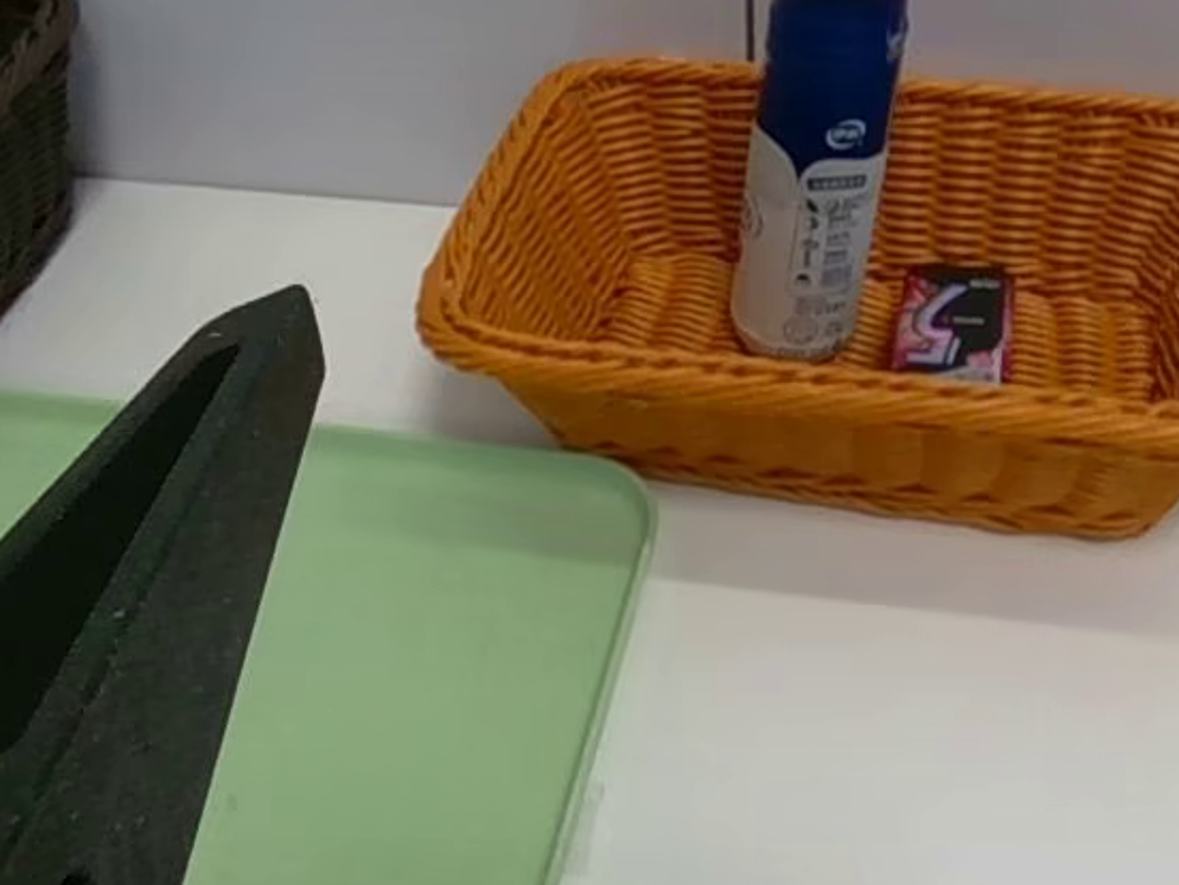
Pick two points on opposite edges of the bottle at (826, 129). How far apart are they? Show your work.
Physical span ≈ 4.6 cm
Opposite edges: (756, 121), (885, 136)
Span in the image = √((885 − 756)² + (136 − 121)²) = 130 px
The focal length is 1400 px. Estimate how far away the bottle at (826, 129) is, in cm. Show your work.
Distance from the camera = focal length × physical span ÷ span in the image = 1400 × 4.6 ÷ 130 = 49.5 cm
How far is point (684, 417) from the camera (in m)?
0.480
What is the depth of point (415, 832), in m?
0.415
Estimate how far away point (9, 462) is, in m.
0.536
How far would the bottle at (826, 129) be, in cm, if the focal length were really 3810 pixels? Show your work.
Distance from the camera = focal length × physical span ÷ span in the image = 3810 × 4.6 ÷ 130 = 134.8 cm
